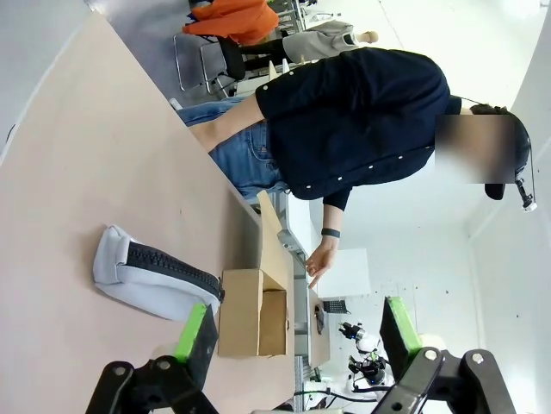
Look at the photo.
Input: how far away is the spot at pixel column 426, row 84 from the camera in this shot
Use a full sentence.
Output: The spot at pixel column 426, row 84 has a depth from the camera of 0.67 m.
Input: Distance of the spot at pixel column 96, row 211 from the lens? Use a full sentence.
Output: The camera sees the spot at pixel column 96, row 211 at a depth of 0.34 m.
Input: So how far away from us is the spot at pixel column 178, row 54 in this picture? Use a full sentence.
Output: From the viewpoint of this photo, the spot at pixel column 178, row 54 is 2.25 m away.
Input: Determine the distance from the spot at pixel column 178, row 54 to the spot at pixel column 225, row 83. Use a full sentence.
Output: The spot at pixel column 225, row 83 lies at a distance from the spot at pixel column 178, row 54 of about 0.71 m.
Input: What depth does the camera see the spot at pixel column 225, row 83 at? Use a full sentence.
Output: The camera is separated from the spot at pixel column 225, row 83 by 2.89 m.
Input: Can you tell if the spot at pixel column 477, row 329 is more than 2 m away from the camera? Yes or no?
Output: yes
